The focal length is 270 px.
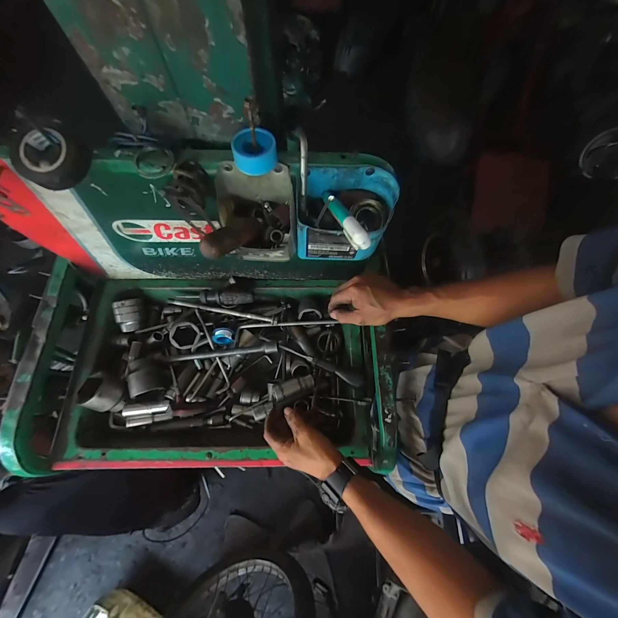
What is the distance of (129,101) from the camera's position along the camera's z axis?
0.910 ft

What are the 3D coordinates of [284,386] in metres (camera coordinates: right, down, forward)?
(-0.045, 0.142, 0.495)

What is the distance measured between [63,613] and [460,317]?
1.893 m

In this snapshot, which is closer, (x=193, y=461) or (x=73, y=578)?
(x=193, y=461)

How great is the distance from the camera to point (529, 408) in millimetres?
241

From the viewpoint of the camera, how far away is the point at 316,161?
290 millimetres

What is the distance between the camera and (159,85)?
25.8 cm

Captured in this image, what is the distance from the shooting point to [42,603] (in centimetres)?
112.8

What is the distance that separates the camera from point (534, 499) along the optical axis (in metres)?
0.209

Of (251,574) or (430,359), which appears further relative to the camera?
(251,574)

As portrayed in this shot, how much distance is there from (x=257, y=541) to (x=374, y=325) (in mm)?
1247

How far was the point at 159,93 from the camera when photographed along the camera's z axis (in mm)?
265

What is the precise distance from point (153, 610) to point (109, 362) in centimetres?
121.4

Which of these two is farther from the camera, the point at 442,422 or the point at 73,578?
the point at 73,578

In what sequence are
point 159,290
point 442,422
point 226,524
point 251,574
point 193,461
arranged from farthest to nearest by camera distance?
point 226,524
point 251,574
point 159,290
point 193,461
point 442,422

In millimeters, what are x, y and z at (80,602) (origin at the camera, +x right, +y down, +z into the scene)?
(-941, 1212, 1116)

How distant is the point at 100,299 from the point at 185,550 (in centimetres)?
121.7

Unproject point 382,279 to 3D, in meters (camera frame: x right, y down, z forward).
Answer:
(0.131, -0.052, 0.483)

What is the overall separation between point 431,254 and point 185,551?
179.2 cm

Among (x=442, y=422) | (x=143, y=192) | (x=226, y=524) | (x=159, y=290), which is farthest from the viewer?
(x=226, y=524)

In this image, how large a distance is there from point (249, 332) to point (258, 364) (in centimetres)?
7.5

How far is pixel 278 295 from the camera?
597 millimetres

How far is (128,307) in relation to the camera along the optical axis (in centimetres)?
54.4
